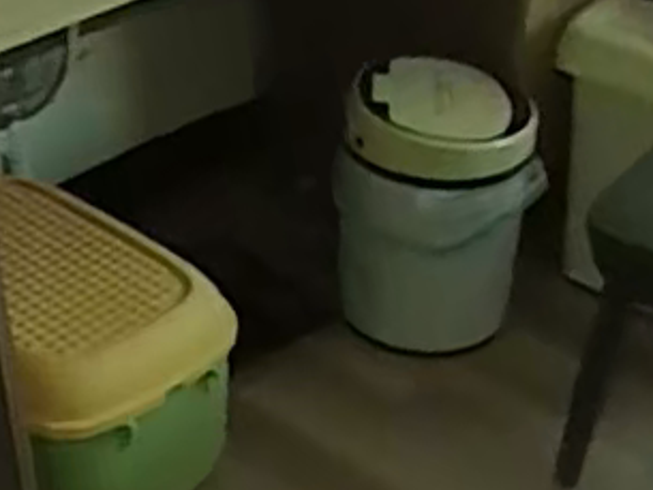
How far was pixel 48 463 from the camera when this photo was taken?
4.118 ft

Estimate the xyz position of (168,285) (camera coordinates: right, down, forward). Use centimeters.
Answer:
(-16.4, 4.3, 128.6)

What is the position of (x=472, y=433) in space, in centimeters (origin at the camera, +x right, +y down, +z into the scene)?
(17.4, 22.6, 146.6)

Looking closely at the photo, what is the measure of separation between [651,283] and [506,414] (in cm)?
39.2

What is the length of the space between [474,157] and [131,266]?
1.335 feet

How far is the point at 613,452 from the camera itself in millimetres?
1472

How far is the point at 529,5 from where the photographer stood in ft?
4.857

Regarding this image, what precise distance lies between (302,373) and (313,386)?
24 mm

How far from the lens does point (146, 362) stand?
1.217 m

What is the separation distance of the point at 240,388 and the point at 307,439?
0.110m

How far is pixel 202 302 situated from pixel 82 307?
5.13 inches

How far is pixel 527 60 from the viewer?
1.556 meters

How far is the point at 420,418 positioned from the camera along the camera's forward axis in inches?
58.87

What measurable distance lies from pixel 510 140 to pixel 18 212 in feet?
1.816

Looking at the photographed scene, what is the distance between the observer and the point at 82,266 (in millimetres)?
1312

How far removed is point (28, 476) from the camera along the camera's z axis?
1290 millimetres

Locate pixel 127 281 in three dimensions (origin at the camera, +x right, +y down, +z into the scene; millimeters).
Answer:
(-208, 39, 1296)

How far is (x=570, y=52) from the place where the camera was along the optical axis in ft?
4.810
